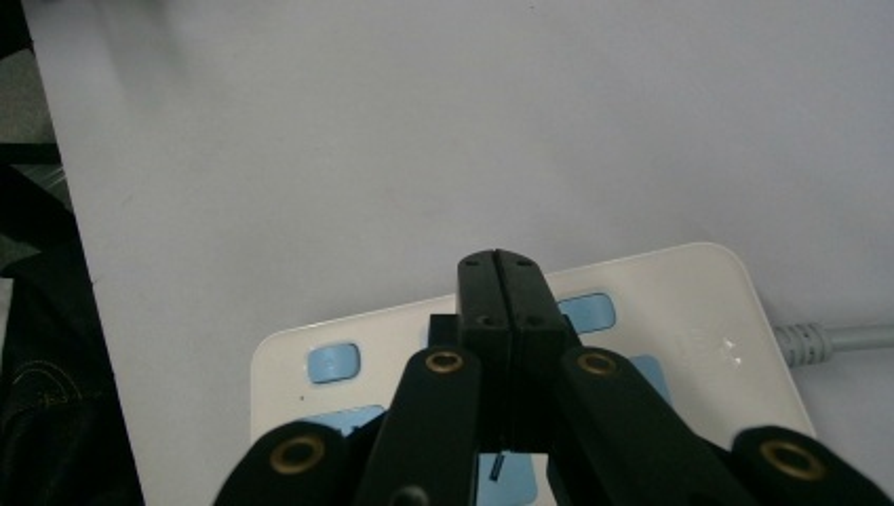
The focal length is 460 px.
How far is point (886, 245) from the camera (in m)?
0.15
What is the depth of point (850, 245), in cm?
15.6
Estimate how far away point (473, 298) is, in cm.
8.4
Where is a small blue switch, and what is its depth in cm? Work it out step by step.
Pixel: (334, 361)
Opposite edges: (308, 363), (359, 363)
Size in pixels = 359 - 308 = 51 px
True size ≈ 1.8 cm
Distance = focal length · true size / size in pixels = 460 · 1.8 / 51 = 16.2 cm
